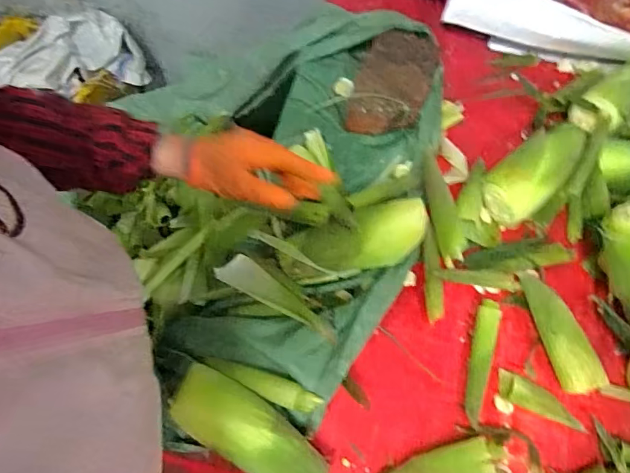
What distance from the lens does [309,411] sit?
19.85 inches

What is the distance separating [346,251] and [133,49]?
125.0cm

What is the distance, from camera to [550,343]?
0.556 m

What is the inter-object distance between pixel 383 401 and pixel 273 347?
15.9 centimetres

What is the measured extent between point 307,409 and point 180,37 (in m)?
1.451

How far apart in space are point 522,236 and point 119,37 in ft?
4.434

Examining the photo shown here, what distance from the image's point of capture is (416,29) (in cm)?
73.0

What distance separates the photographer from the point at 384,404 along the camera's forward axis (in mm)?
554

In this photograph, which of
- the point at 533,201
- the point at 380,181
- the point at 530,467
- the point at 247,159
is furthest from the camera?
the point at 380,181

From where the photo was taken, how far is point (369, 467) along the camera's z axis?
0.519 meters

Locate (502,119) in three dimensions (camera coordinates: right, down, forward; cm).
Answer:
(29.9, -18.6, 70.2)

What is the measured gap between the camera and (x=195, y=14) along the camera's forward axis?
1.484 metres

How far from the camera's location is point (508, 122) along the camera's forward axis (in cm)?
70.0

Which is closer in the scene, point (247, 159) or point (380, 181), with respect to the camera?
point (247, 159)

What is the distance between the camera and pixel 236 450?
0.461 meters

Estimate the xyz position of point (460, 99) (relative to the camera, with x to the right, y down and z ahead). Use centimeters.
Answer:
(23.6, -22.3, 71.7)

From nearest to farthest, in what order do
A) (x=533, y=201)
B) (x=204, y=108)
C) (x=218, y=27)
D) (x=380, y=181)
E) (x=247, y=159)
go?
1. (x=247, y=159)
2. (x=533, y=201)
3. (x=380, y=181)
4. (x=204, y=108)
5. (x=218, y=27)

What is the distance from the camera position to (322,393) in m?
0.504

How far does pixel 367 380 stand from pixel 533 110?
0.484 metres

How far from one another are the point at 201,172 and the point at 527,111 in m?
0.520

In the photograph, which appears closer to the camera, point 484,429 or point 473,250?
point 484,429

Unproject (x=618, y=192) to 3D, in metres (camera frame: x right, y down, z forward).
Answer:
(0.430, -0.062, 0.625)

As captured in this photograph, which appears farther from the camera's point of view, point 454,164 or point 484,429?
point 454,164
